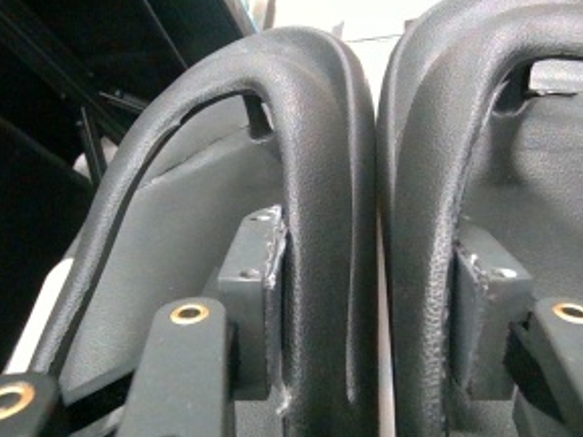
**Question:** Depth comparison between the point at (41, 152) and the point at (436, 332): which is farther? Tell me briefly.
**Answer:** The point at (41, 152), by depth.

**Question:** which of the point at (124, 35) and the point at (31, 383) does the camera see from farther away
Tell me briefly.
**Answer:** I think the point at (124, 35).

**Question:** Estimate the true distance between the point at (573, 318) and the point at (33, 177). [millimeters] A rough figure will do. Tell me briefly.
**Answer:** Close to 1505 millimeters.

**Question:** The point at (573, 318) — depth in millimeters? A rough figure will do. Tell me briefly.
**Answer:** Depth: 68 millimeters.

**Question:** What is the depth value of the point at (33, 177) in millimeters? A rough figure will do. Tell me briefly.
**Answer:** Roughly 1335 millimeters from the viewpoint.

